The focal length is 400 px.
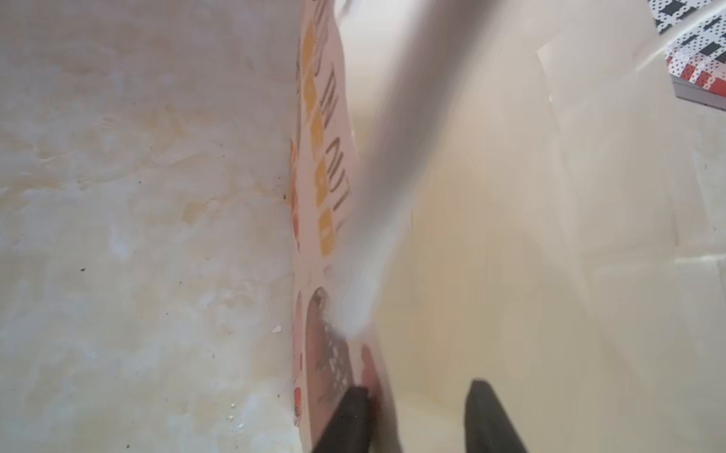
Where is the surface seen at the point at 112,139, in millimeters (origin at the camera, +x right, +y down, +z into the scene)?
(-198, -68, 347)

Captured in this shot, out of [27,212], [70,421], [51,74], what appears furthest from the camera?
[51,74]

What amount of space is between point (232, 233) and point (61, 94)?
0.169 metres

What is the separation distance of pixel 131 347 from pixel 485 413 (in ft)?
0.999

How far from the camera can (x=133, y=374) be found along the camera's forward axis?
1.040 feet

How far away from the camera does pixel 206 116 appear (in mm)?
364

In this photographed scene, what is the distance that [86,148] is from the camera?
0.342 metres

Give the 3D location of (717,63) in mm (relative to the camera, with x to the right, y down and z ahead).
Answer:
(527, -225, 505)

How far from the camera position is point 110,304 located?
1.061 feet

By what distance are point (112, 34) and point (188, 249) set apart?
0.631 feet

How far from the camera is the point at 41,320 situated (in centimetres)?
31.4

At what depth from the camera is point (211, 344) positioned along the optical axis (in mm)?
329

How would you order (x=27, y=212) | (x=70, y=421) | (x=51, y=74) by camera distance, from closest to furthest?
(x=70, y=421)
(x=27, y=212)
(x=51, y=74)

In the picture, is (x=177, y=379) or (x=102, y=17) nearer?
(x=177, y=379)

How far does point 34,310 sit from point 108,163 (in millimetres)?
106

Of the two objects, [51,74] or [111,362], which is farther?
[51,74]

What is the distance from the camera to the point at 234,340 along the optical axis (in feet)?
1.090

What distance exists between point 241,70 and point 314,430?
330 millimetres

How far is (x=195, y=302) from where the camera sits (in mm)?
333

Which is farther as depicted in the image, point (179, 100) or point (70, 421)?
point (179, 100)

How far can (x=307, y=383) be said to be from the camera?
13.6 centimetres

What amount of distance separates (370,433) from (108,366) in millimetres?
287

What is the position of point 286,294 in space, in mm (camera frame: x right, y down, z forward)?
(-59, 50, 345)
